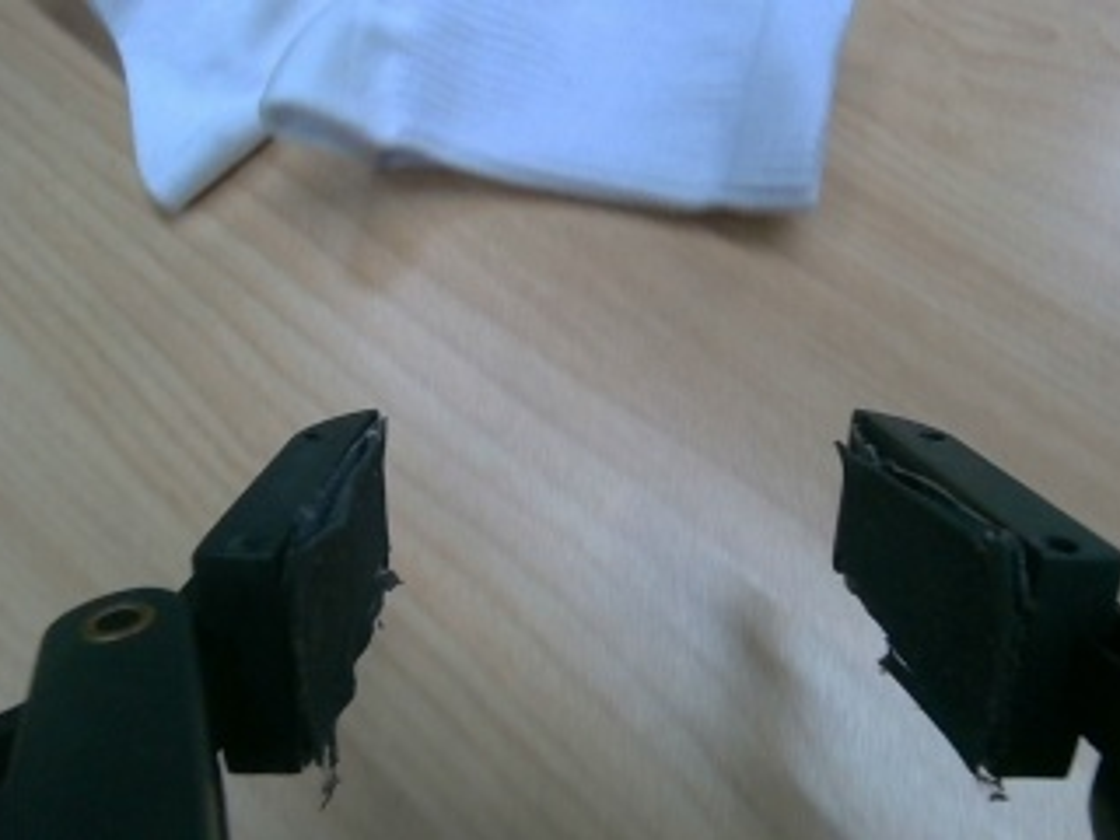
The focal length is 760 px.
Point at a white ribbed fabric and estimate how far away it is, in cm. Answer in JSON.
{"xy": [509, 89], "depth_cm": 18.8}
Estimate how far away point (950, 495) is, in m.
0.078
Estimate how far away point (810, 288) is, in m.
0.169
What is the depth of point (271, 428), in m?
0.167
